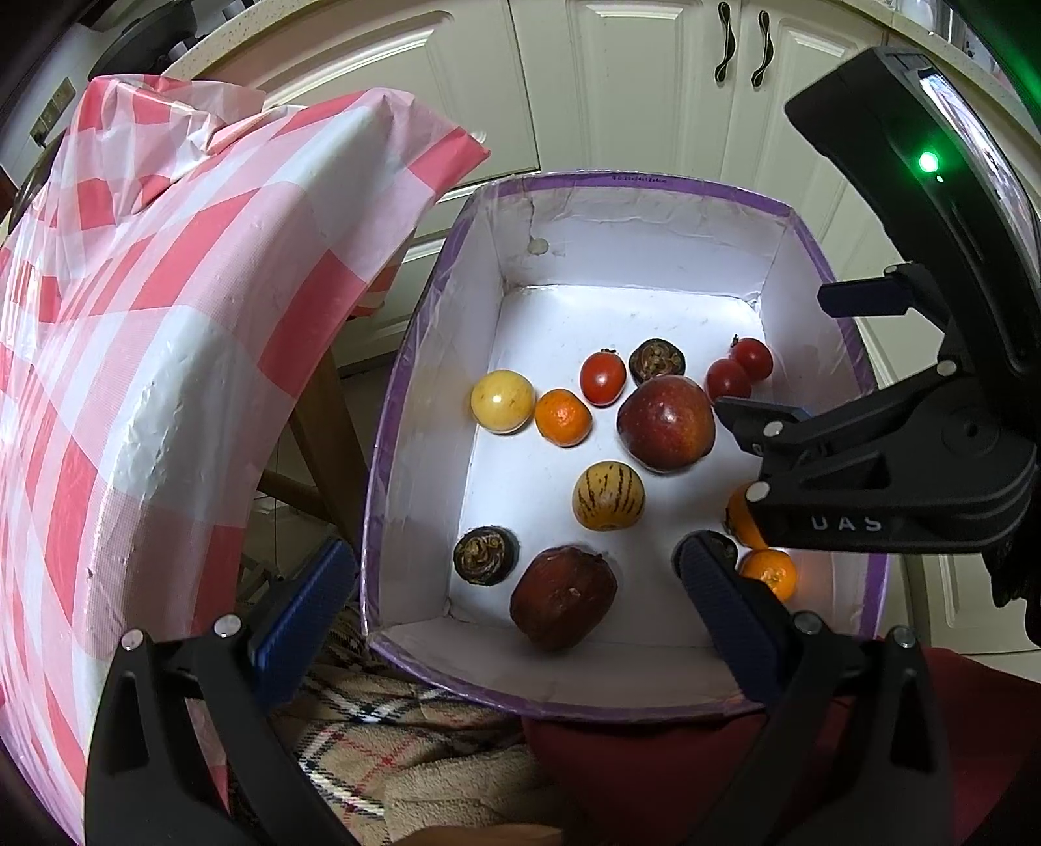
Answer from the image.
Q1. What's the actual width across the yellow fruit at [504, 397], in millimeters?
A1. 45 mm

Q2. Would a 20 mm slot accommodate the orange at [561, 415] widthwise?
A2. no

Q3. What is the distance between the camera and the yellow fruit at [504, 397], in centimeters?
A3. 27.5 cm

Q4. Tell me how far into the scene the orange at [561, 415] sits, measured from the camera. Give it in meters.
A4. 0.268 m

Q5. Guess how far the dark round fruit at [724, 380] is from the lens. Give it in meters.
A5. 0.260 m

